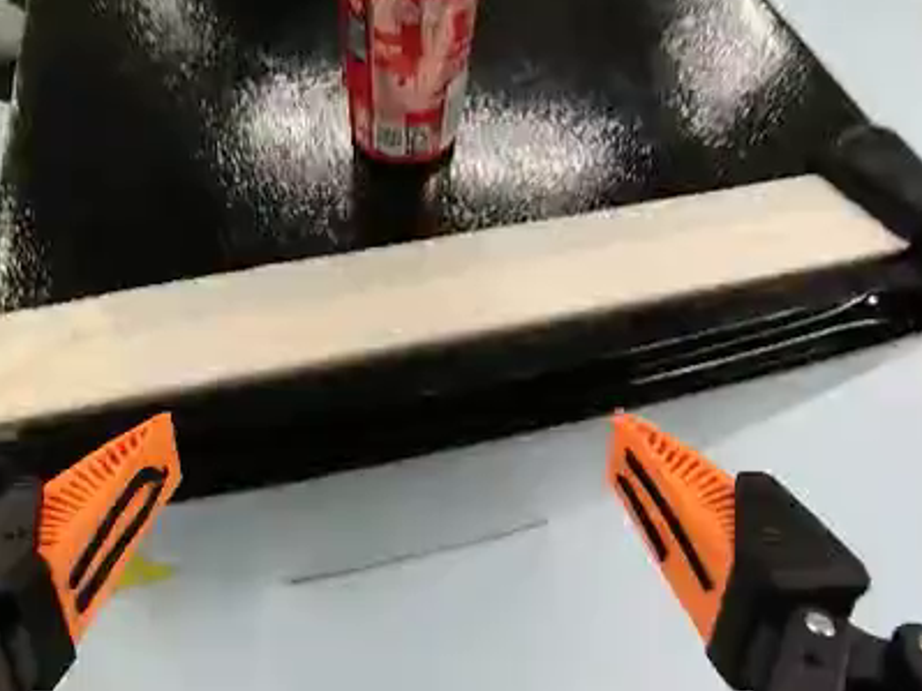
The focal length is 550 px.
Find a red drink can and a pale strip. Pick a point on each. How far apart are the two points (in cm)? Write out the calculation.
Red drink can: at (412, 31), depth ≈ 21.6 cm
Pale strip: at (412, 303), depth ≈ 24.6 cm
Gap across the image ≈ 10.7 cm
Depth gap = 24.6 - 21.6 = 3.0 cm
Distance = √(gap across the image² + depth gap²) = √(10.7² + 3.0²) = 11.1 cm
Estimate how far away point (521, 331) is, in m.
0.25
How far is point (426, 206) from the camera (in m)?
0.27
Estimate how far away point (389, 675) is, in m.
0.84
